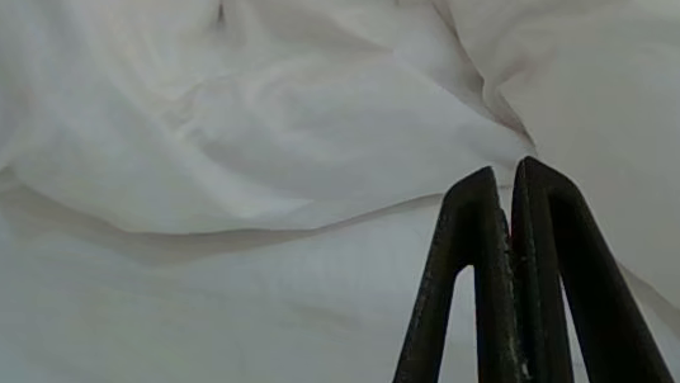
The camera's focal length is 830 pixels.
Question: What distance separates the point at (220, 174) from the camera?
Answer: ~50.6 centimetres

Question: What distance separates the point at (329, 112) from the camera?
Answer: ~51.2 centimetres

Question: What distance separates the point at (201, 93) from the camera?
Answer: ~51.0 centimetres

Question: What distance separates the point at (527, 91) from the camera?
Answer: ~50.3 centimetres

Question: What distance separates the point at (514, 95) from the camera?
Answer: ~51.5 centimetres

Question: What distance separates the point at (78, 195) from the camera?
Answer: ~50.7 centimetres

